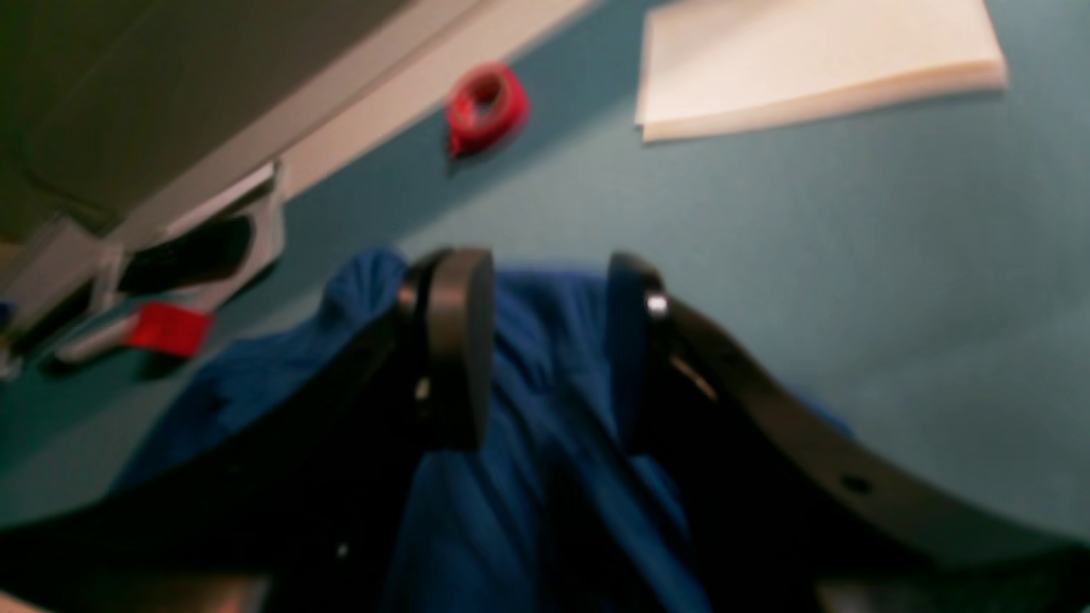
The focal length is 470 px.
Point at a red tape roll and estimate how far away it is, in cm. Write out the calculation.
Pixel: (490, 103)
Opposite edges: (450, 128), (519, 82)
Apparent span = sqrt((519 - 450)**2 + (128 - 82)**2) = 83 px
Real span ~ 4.5 cm
Distance = focal length * real span / apparent span = 470 * 4.5 / 83 = 25.5 cm
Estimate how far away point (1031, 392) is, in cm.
12.7
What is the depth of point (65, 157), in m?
0.356
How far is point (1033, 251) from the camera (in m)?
0.138
